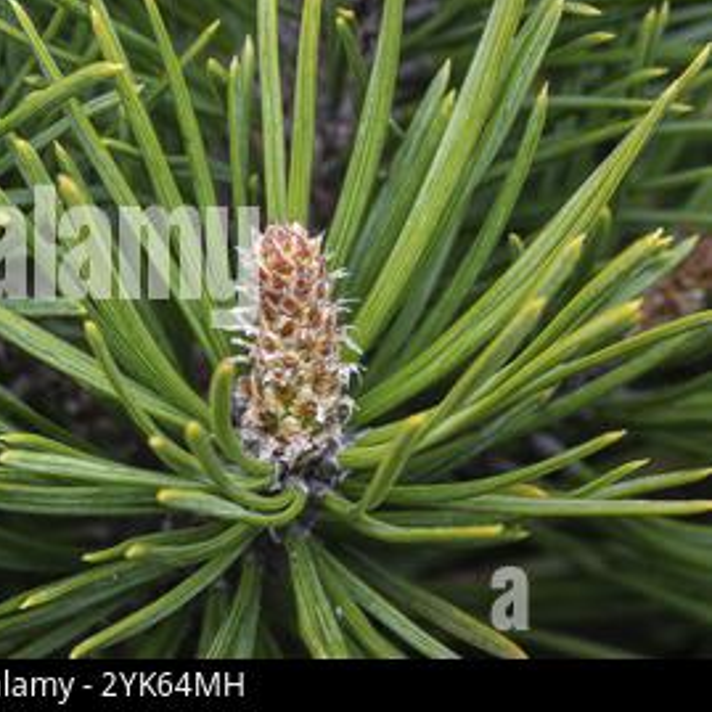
Operator: How far does the male pine cone at (295, 356) lie from the point of view of this shot (cm)? Digits only.
Robot: 20
Operator: How far does the spot at (681, 586) lie from the point of view of this shot (cm)? Digits only.
Robot: 23
Operator: How far does the spot at (475, 332) lie from the point of view of this shot (cm)? Digits only.
Robot: 19
Operator: How far does the spot at (215, 295) lie from the point of view of this shot (cm)? Digits only.
Robot: 20
Operator: How far does the spot at (287, 340) lie from the point of view of this shot (cm)? Digits only.
Robot: 20
Operator: Please give distance of the spot at (681, 586) from the spot at (287, 340). Measure in cm. Digits only.
Robot: 6
Operator: What distance separates the spot at (475, 332) from the spot at (215, 295) (cm)? Digits only.
Robot: 2
